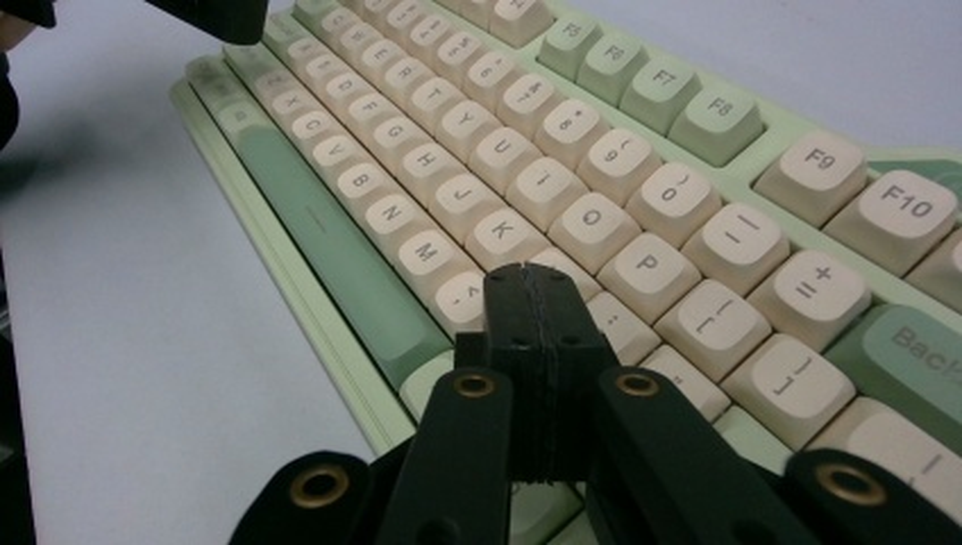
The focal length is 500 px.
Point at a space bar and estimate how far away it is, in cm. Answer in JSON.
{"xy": [398, 334], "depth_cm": 12.2}
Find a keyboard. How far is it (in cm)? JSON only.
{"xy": [445, 139], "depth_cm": 15.8}
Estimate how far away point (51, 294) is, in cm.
19.4
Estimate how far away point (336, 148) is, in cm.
16.5
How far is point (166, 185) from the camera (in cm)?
21.8
